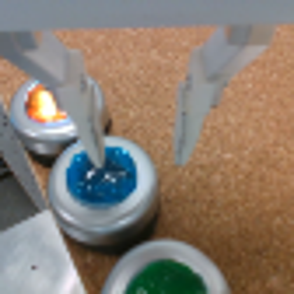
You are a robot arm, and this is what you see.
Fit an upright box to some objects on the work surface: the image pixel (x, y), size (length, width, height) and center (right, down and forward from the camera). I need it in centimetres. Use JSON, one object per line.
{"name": "silver jar with blue top", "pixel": [103, 208], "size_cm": [6.3, 6.3, 4.8], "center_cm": [-2.6, 3.0, 23.1]}

